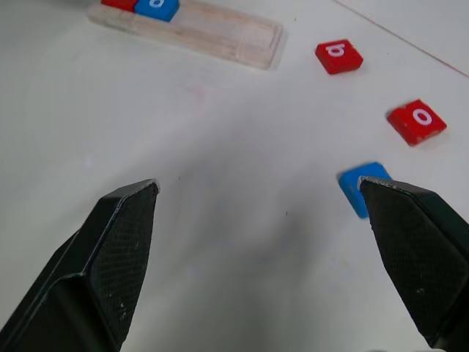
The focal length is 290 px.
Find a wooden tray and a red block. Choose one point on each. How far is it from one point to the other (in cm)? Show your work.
Wooden tray: pixel (215, 31), depth ≈ 26.0 cm
Red block: pixel (338, 56), depth ≈ 24.5 cm
Offset across the image ≈ 10.9 cm
Depth offset = 26.0 - 24.5 = 1.5 cm
Distance = sqrt(offset across the image^2 + depth offset^2) = sqrt(10.9^2 + 1.5^2) = 11.0 cm
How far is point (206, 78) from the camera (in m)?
0.230
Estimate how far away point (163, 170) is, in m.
0.181
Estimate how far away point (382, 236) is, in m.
0.089
